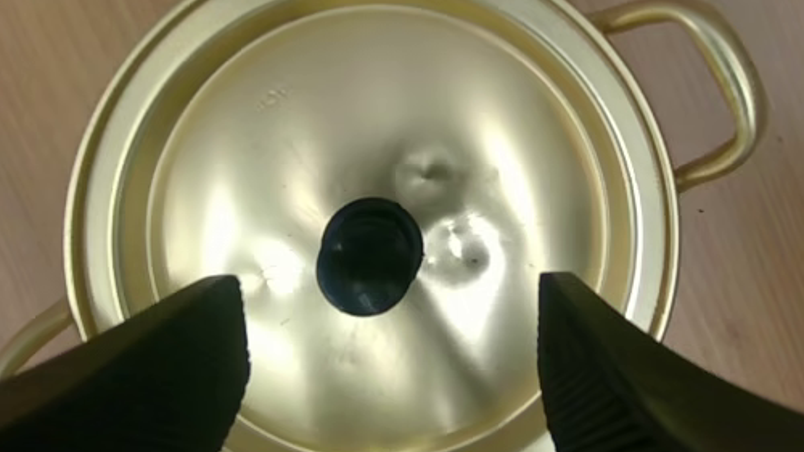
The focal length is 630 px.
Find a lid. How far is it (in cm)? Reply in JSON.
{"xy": [394, 98], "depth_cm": 17.6}
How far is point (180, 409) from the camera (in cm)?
9.4
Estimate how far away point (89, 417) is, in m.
0.072
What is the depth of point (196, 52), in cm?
17.2
